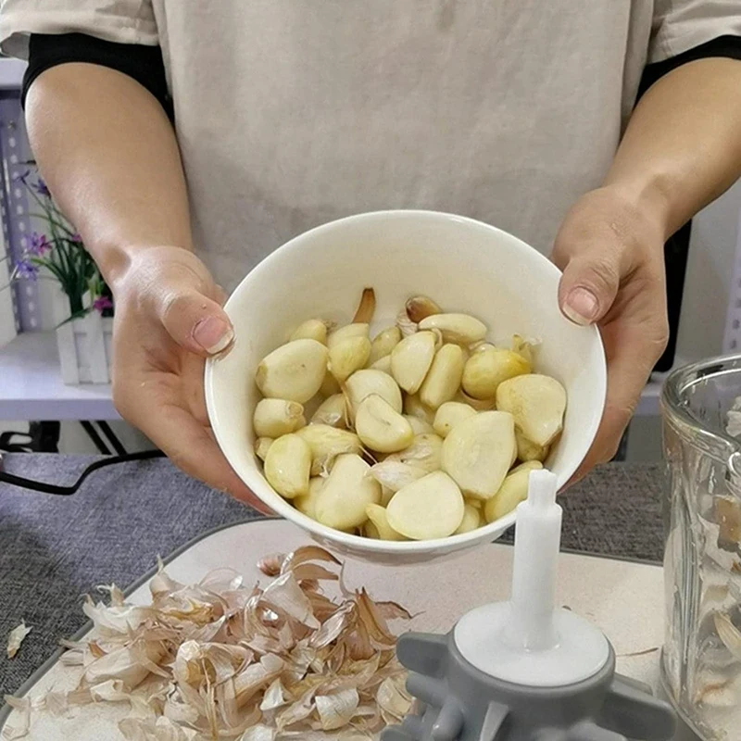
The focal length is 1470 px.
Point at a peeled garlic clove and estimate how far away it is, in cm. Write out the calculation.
Position in the image: (480, 453)
Endpoints: (465, 494), (496, 411)
Apparent span = √((496 − 465)² + (494 − 411)²) = 89 px
True span ≈ 3.4 cm
Distance from the camera = focal length × true span / apparent span = 1470 × 3.4 / 89 = 56.2 cm
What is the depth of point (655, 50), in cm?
78.0
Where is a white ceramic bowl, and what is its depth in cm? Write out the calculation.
Position in the image: (395, 278)
Endpoints: (208, 361), (592, 328)
Apparent span = √((592 − 208)² + (361 − 328)²) = 385 px
True span ≈ 15.9 cm
Distance from the camera = focal length × true span / apparent span = 1470 × 15.9 / 385 = 60.7 cm
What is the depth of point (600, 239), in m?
0.625
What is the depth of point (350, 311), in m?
0.637
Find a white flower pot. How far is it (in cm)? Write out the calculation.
Position in the image: (83, 345)
Endpoints: (60, 292), (94, 383)
Apparent span = √((94 − 60)² + (383 − 292)²) = 97 px
True span ≈ 7.2 cm
Distance from the camera = focal length × true span / apparent span = 1470 × 7.2 / 97 = 109.1 cm
